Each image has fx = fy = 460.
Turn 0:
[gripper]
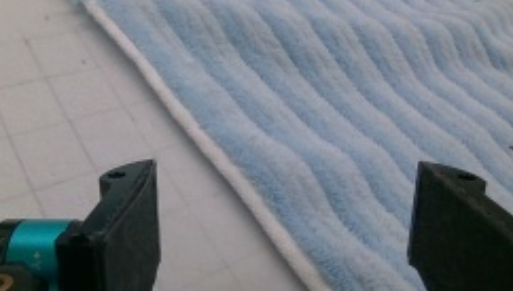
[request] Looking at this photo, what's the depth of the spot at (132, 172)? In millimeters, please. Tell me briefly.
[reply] Roughly 91 mm from the viewpoint.
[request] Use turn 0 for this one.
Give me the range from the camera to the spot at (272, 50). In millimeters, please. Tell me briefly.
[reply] 210 mm, roughly.
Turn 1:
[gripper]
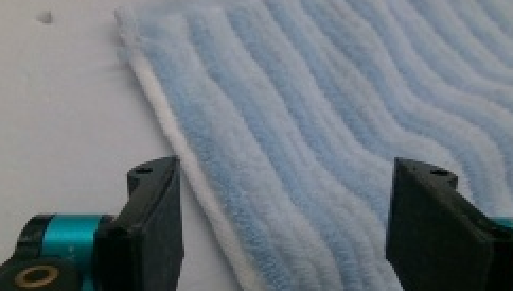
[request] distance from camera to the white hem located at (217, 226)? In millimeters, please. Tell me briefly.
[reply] 131 mm.
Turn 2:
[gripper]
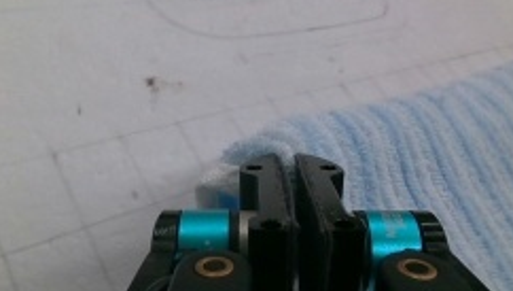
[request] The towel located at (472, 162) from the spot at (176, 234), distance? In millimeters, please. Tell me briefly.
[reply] Around 152 mm, point to point.
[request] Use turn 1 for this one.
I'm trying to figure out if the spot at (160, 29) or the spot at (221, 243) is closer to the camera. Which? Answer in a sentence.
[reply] The spot at (221, 243) is in front.
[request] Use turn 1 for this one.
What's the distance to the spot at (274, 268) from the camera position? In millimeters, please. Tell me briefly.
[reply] Approximately 127 mm.
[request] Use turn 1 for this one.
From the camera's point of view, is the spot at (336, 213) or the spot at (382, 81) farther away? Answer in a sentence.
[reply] The spot at (382, 81) is the more distant one.
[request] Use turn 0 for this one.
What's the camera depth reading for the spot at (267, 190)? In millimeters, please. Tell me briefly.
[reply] Close to 152 mm.
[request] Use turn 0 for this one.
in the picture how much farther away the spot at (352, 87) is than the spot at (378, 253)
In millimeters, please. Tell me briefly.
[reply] 59 mm.
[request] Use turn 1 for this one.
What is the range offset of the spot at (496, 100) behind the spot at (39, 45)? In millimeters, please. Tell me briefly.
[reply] Close to 37 mm.
